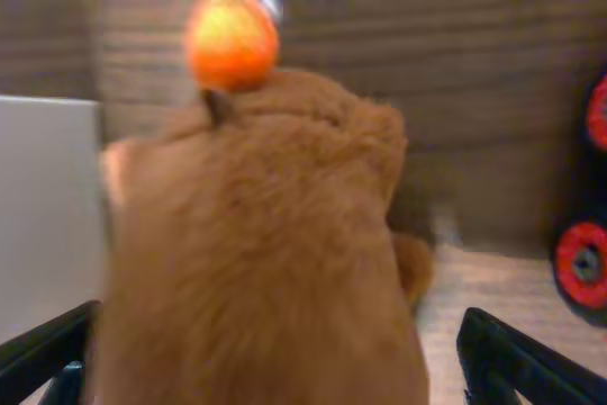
Q1. is it lined up with the red toy car near 604,225 within 4 cm or not
Write 1 for yes and 0 for no.
A1. 0

Q2. wrist camera vertical offset from the tool axis to the plush near 260,259
Give it in cm. Use a full sentence.
A2. The TCP, moving up or down in the tool frame to center on the plush near 260,259, needs to go 2.4 cm up.

Q3. Sideways move to line up with the plush near 260,259, please. Give it in cm. Use a full sentence.
A3. The side-to-side move that centers the gripper on the plush near 260,259 is 0.4 cm left.

Q4. Need depth of the red toy car near 604,225 from the camera. Give it in cm. Use a full sentence.
A4. In this image, the depth of the red toy car near 604,225 is roughly 9.4 cm.

